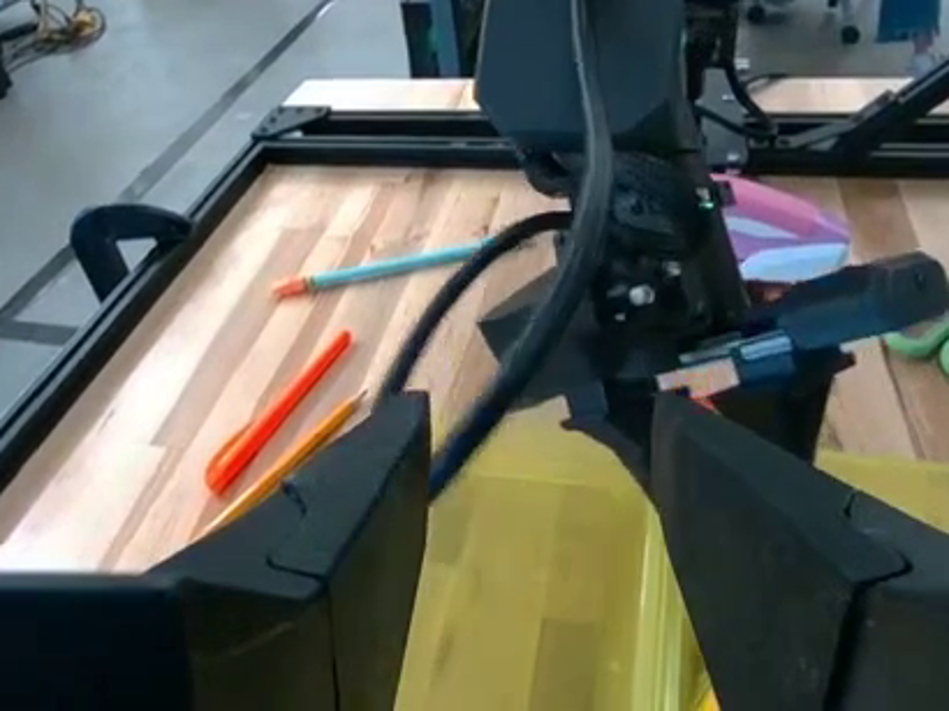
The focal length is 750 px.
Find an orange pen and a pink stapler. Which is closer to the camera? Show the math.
Orange pen: at (237, 455), depth ≈ 42.7 cm
Pink stapler: at (792, 239), depth ≈ 47.3 cm
Comparison: 42.7 < 47.3
Closer: orange pen
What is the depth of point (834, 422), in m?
0.407
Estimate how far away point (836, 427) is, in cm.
40.4
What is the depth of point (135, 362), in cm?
50.8
